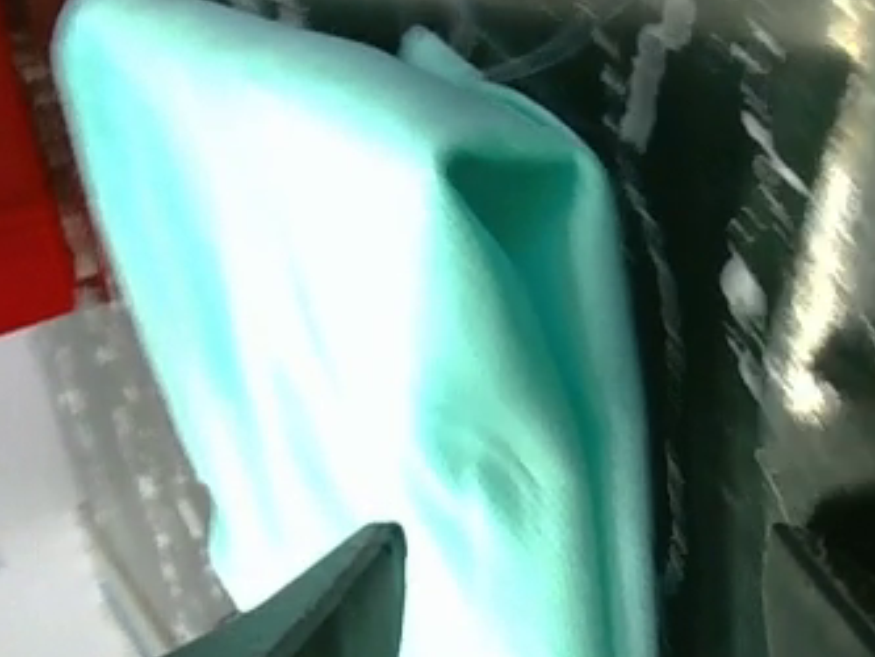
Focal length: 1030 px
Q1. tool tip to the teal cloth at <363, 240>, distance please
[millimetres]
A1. 56 mm

